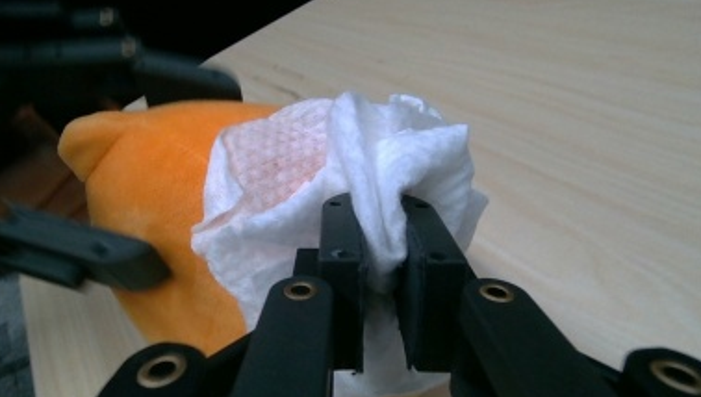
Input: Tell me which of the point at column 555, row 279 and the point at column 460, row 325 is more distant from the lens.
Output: point at column 555, row 279
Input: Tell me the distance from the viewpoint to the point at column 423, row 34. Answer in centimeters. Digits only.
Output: 39.4
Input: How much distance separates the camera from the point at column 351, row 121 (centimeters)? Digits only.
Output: 9.9
